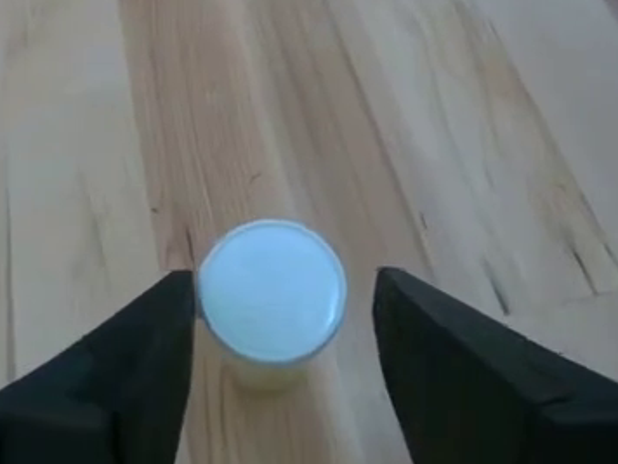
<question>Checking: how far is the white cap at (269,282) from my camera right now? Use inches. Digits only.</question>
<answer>3.9</answer>
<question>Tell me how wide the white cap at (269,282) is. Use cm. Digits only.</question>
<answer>2.6</answer>
